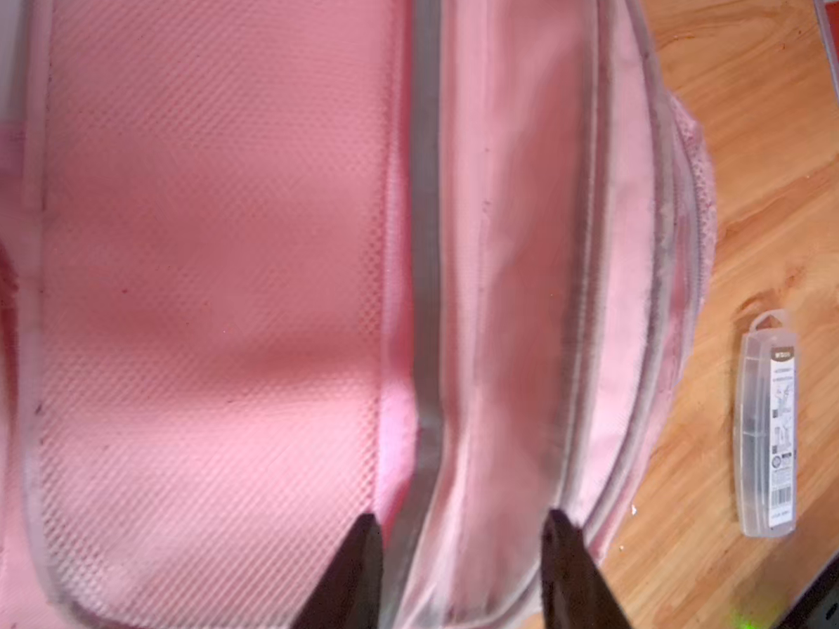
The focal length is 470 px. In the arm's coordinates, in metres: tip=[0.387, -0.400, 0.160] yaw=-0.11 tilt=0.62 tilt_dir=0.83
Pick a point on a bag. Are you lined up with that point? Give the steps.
Bag: at (248, 269)
Where the gripper would land if lowered vertically: (392, 462)
Error right in the picture ~ -0.038 m
Error up in the picture ~ 0.051 m
Picture right, in the arm's axes = (cos(yaw), sin(yaw)) = (cos(-0.11), sin(-0.11)) = (0.994, -0.110)
Picture up, in the arm's axes = (-sin(yaw), cos(yaw)) = (0.110, 0.994)
Move = error right * picture right + error up * picture up = -0.038 * (0.994, -0.110) + 0.051 * (0.110, 0.994) = (-0.032, 0.055) m
Target = tip + move = (0.387, -0.400) + (-0.032, 0.055) = (0.355, -0.345) m
Distance to move = sqrt((-0.032)**2 + 0.055**2) = 0.064 m
Lined up (within 0.02 m)? 0.064 >= 0.02, so no
